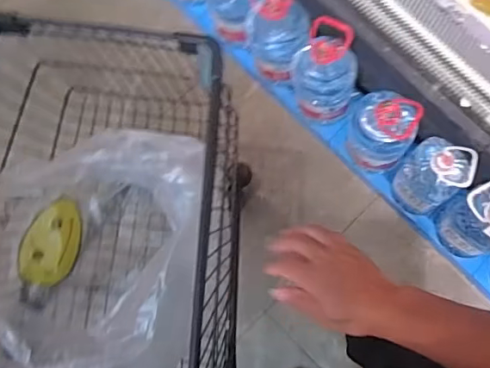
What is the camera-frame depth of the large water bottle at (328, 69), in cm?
126.4
